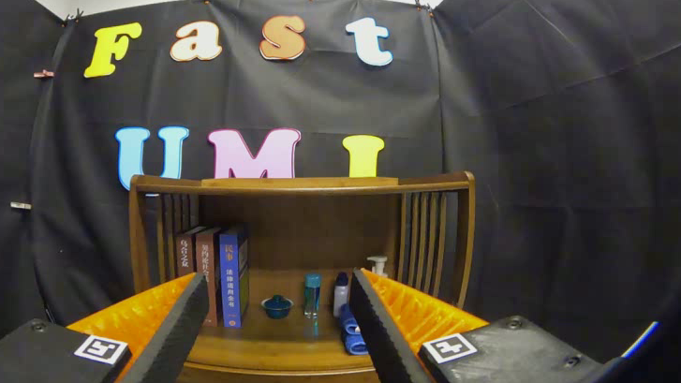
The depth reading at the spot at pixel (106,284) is 94.4 centimetres.
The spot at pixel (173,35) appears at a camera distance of 103.7 centimetres.
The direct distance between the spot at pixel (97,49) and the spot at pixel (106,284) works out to 124.5 centimetres.
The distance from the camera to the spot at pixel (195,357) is 44.8 centimetres.
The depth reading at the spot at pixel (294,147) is 109.8 centimetres.
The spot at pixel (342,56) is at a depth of 115.9 centimetres.
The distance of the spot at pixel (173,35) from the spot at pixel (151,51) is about 13.8 centimetres.
